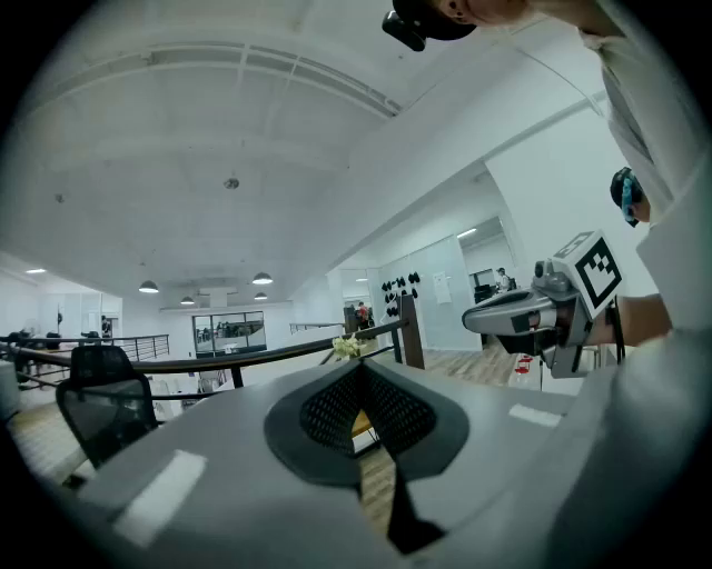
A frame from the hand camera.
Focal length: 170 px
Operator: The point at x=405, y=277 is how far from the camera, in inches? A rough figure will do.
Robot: 166
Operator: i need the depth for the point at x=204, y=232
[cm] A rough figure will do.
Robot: 298
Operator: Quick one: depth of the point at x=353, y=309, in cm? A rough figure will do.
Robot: 306
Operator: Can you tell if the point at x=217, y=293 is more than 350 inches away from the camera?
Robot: no
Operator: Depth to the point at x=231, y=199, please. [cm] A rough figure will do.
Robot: 251
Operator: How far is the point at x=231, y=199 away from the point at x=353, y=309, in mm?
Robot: 3108
